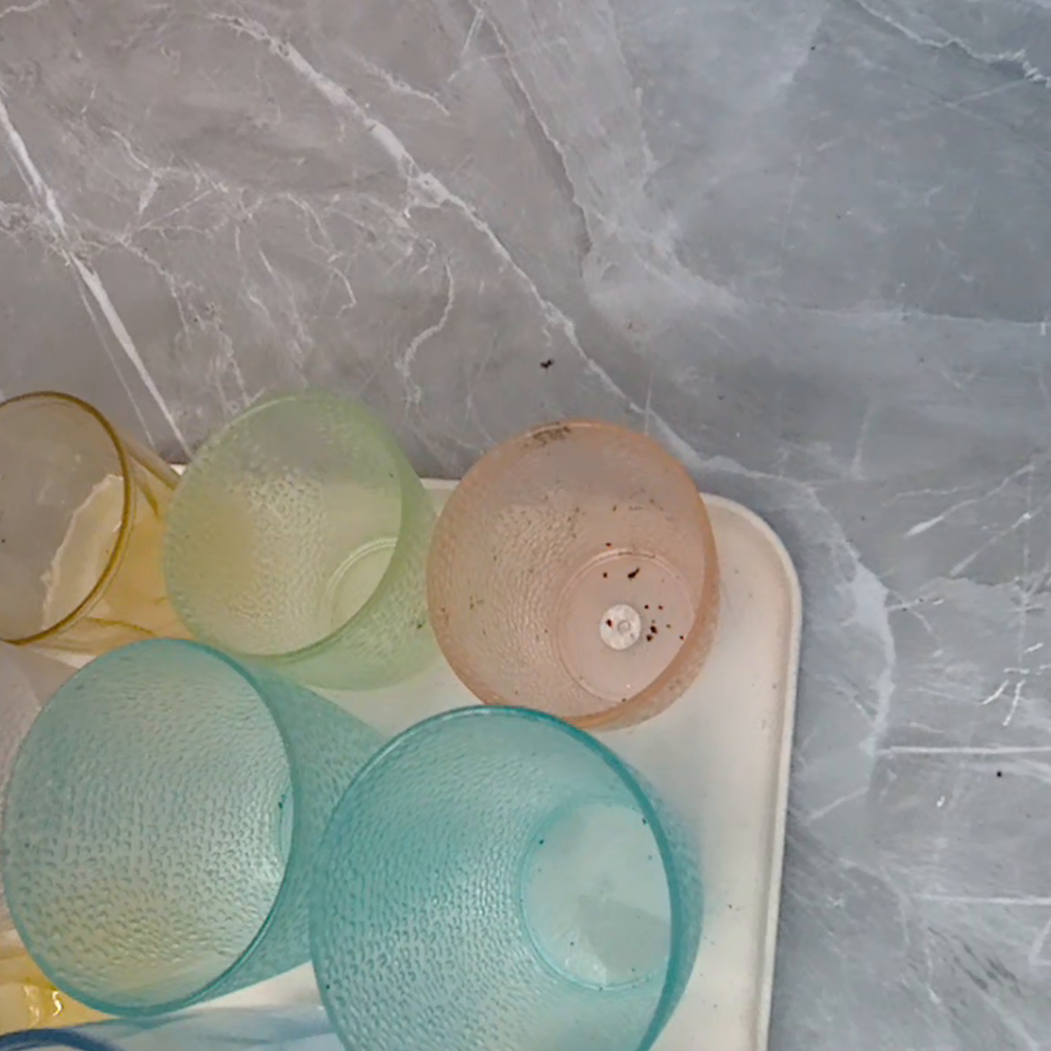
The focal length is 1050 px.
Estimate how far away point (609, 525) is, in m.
0.26
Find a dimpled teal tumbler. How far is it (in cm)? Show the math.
Position in the image: (505, 874)
Endpoints: (334, 814), (659, 1031)
Size in the image = √((659 - 334)² + (1031 - 814)²) = 391 px
Actual size ≈ 7.8 cm
Distance = focal length × actual size / size in the image = 1050 × 7.8 / 391 = 20.9 cm
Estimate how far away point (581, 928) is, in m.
0.21
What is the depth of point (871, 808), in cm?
30.5
